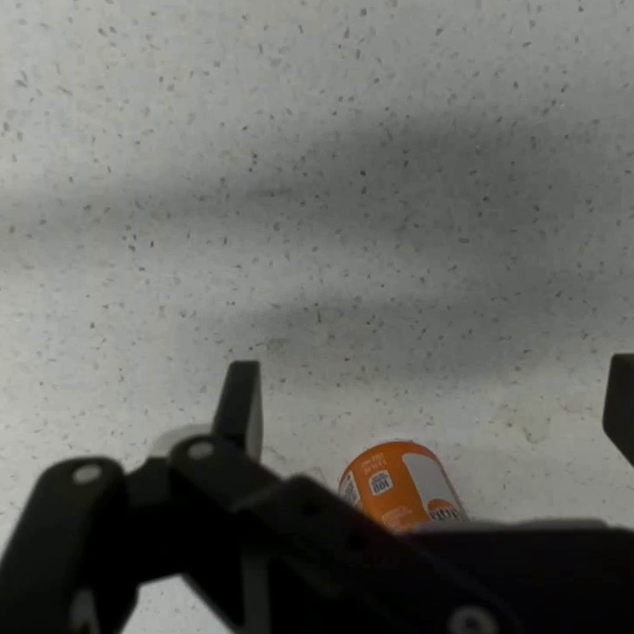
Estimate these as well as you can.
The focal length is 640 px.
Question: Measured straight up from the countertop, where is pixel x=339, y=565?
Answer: about 8.0 inches

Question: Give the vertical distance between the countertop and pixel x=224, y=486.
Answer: about 7.0 inches

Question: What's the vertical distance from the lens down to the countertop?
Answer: about 10.2 inches

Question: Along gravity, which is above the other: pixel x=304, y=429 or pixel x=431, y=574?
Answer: pixel x=431, y=574

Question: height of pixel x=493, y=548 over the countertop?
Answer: about 7.7 inches

